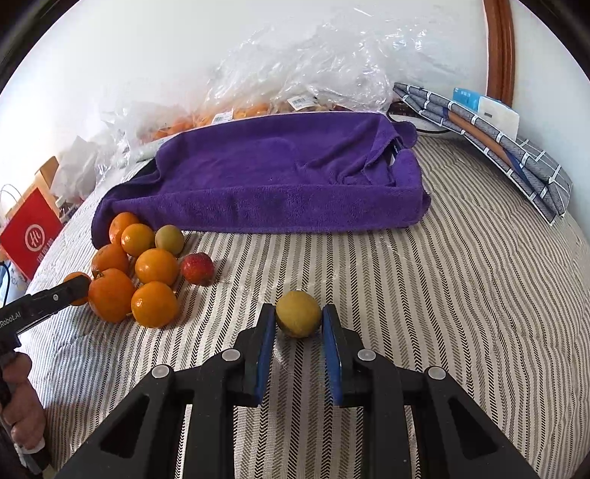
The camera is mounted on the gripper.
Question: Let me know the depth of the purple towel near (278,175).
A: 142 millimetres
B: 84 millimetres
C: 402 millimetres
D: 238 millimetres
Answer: D

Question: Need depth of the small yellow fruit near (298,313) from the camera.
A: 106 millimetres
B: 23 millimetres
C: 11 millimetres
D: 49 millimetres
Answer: A

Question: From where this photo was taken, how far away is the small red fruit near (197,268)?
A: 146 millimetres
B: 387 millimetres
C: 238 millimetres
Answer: A

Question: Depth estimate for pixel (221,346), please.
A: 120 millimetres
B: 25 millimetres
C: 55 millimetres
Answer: A

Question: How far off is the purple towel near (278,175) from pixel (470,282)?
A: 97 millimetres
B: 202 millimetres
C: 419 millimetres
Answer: B

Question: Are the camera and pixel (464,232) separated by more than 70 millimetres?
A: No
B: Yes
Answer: B

